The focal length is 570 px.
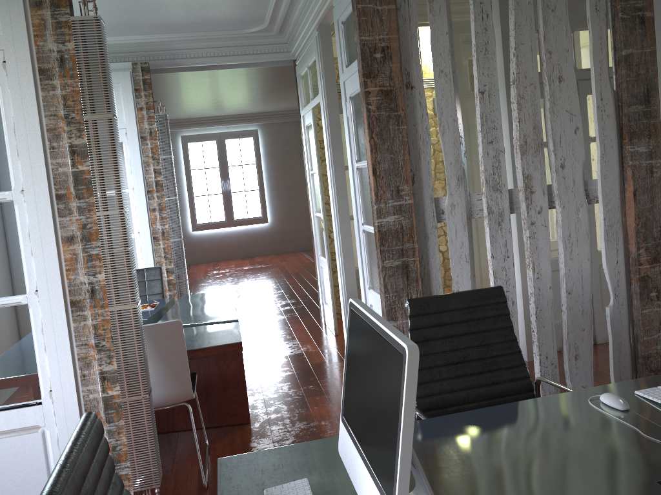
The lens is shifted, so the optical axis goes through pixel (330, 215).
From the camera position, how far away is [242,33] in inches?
213

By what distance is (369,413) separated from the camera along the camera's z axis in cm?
127

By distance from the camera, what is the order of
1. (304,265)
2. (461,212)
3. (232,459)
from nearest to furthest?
(232,459) < (461,212) < (304,265)

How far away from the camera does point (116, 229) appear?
7.77ft

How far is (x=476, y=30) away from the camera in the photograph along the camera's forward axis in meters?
2.60

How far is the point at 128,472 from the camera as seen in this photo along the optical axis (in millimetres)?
2449

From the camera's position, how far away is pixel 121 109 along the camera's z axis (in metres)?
5.33

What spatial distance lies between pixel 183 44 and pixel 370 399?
199 inches

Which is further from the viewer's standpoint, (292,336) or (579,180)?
(292,336)

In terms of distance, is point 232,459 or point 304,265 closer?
point 232,459

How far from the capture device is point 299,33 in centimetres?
525

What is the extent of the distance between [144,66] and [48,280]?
346cm

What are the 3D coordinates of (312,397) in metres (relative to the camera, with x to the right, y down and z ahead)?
(-0.13, 1.29, 4.04)

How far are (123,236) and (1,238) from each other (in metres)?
0.49

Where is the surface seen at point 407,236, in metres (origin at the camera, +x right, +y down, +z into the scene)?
(0.34, 0.09, 2.54)

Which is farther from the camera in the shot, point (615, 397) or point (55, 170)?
point (55, 170)

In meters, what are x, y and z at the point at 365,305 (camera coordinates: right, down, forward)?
(0.09, 0.22, 1.42)

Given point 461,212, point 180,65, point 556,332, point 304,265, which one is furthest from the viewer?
point 304,265

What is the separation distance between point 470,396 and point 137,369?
137cm

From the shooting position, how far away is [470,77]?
830cm

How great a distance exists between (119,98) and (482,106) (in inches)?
151

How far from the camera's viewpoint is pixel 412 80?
2555 mm

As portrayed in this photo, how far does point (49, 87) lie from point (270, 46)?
146 inches
